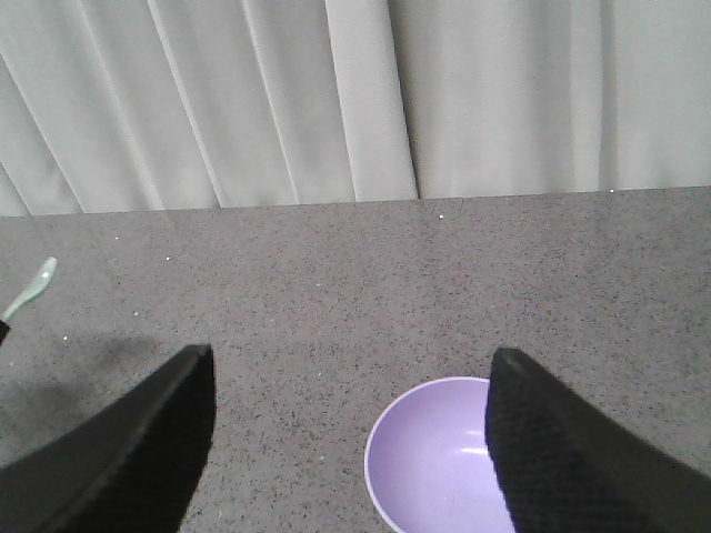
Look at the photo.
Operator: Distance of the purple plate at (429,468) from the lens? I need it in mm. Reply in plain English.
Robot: The distance from the camera to the purple plate at (429,468) is 404 mm.
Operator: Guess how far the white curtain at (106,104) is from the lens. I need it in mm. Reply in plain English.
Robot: In camera coordinates, the white curtain at (106,104) has a depth of 845 mm.
